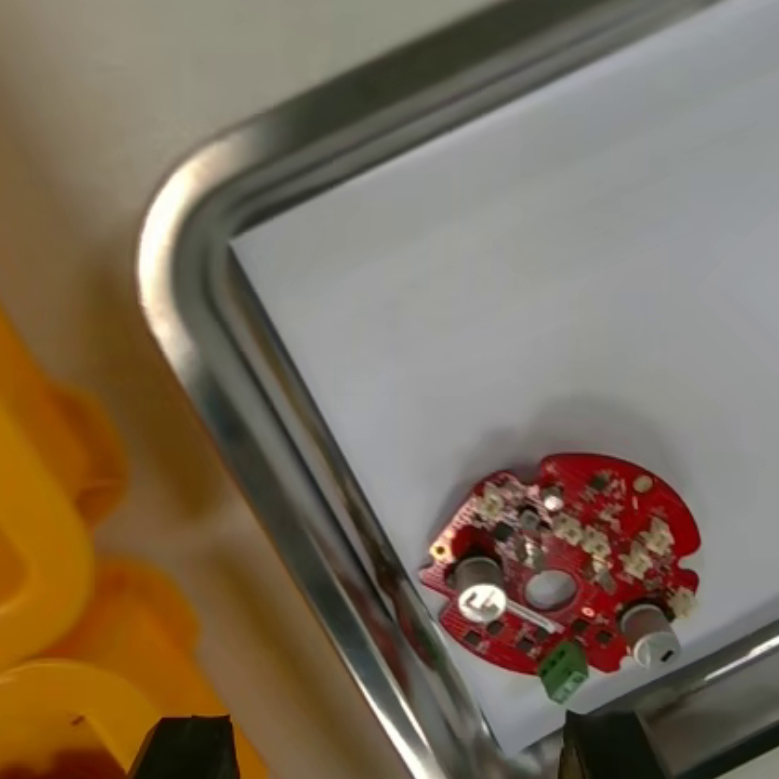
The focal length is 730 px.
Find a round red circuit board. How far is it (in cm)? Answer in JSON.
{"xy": [616, 532], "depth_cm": 24.1}
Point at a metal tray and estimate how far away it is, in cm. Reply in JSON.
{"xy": [190, 285], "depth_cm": 19.5}
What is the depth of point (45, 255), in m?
0.211
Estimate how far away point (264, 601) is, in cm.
24.8
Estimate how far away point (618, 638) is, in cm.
25.9
